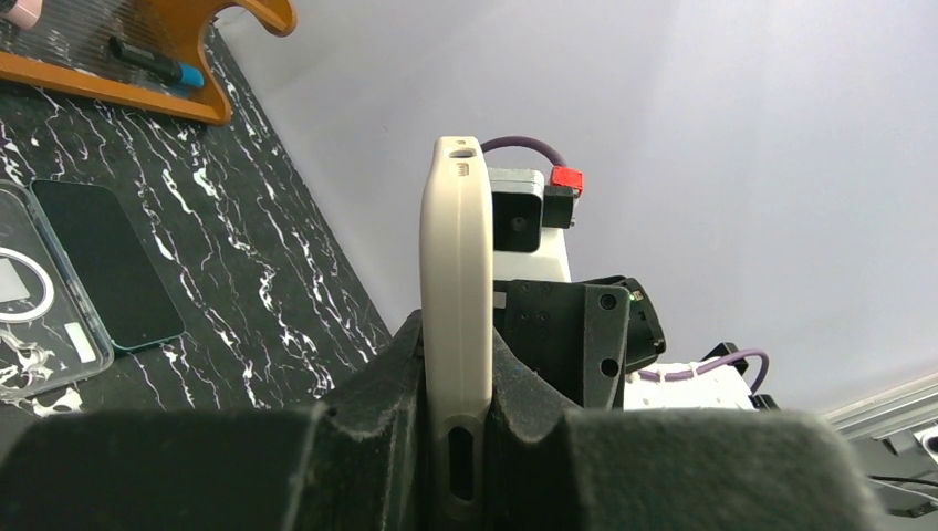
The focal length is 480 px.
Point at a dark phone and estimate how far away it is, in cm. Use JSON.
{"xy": [83, 210], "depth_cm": 37.6}
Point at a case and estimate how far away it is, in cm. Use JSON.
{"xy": [56, 351], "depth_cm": 31.4}
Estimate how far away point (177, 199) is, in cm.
48.8
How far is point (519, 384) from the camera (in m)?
0.09
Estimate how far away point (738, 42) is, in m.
0.65
